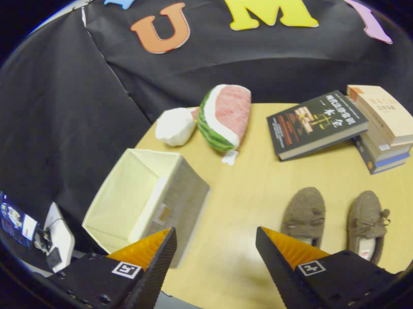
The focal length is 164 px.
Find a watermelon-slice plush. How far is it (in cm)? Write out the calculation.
Position in the image: (223, 117)
Edge pixels: (199, 110), (248, 123)
Size in the image = sqrt((248 - 199)^2 + (123 - 110)^2) = 51 px
Real size ≈ 14.8 cm
Depth = focal length * real size / size in the image = 164 * 14.8 / 51 = 47.6 cm
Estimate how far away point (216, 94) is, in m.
0.478
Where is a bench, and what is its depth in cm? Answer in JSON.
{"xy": [246, 185], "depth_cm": 40.4}
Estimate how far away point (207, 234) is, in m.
0.341
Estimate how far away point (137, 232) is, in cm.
37.0
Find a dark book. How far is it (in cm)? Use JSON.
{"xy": [314, 123], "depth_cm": 36.3}
